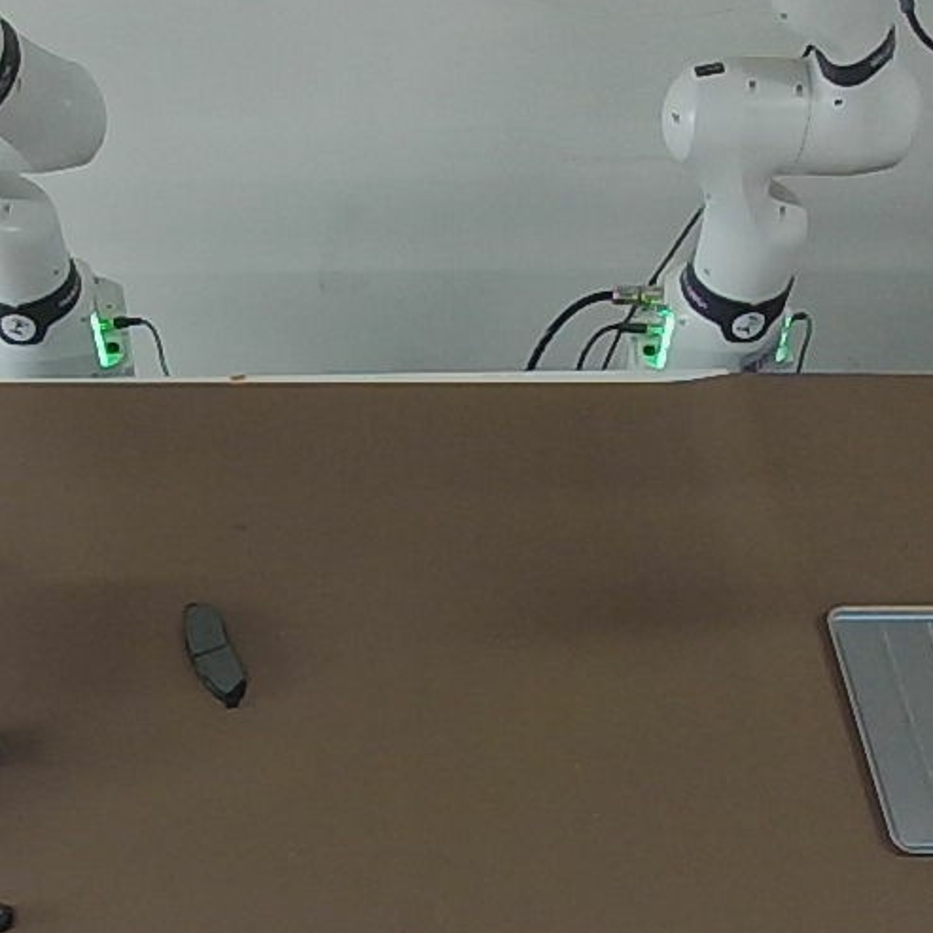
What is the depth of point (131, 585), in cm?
108.4
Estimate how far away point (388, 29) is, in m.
1.574
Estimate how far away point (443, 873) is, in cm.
92.1
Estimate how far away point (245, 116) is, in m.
1.668
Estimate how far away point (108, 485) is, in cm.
115.6
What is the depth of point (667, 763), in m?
0.987
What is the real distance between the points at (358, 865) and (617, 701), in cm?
27.4
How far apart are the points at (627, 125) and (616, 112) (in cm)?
2.6
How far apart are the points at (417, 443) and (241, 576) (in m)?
0.243
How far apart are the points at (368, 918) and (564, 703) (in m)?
0.260
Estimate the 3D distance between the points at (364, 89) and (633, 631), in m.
0.983
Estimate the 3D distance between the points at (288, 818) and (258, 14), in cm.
113.6
